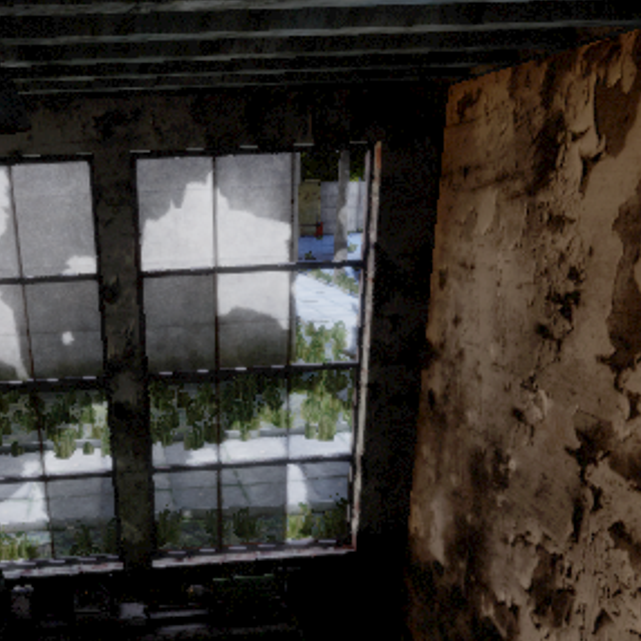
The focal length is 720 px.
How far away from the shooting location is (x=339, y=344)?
18.3 metres

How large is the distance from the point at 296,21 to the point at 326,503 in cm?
711

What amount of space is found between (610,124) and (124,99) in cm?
284

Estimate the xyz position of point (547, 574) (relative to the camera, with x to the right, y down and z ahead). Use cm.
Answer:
(126, 146, 419)

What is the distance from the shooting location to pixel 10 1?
235 cm

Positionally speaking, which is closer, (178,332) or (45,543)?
(45,543)

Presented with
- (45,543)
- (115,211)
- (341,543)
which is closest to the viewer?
(115,211)

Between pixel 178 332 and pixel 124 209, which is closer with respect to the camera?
pixel 124 209

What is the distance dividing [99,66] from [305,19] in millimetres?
1319

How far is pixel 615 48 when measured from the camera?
12.9 ft

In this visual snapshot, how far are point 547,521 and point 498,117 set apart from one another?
2384 millimetres

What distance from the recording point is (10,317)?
14242mm

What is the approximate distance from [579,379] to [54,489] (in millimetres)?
7848

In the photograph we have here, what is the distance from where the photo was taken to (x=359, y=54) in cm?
390

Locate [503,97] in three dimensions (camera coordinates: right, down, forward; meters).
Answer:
(0.98, -1.21, 4.85)

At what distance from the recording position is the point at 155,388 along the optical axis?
570 inches

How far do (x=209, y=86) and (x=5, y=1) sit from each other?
2377 millimetres

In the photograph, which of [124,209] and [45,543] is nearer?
[124,209]

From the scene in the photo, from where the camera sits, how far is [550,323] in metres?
4.29

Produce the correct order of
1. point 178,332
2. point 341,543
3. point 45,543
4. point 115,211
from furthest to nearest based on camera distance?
1. point 178,332
2. point 45,543
3. point 341,543
4. point 115,211

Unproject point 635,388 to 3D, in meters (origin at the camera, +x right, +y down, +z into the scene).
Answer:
(1.38, 0.36, 3.64)

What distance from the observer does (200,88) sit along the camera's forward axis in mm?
5059

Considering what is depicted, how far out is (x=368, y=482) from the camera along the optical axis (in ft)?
19.4
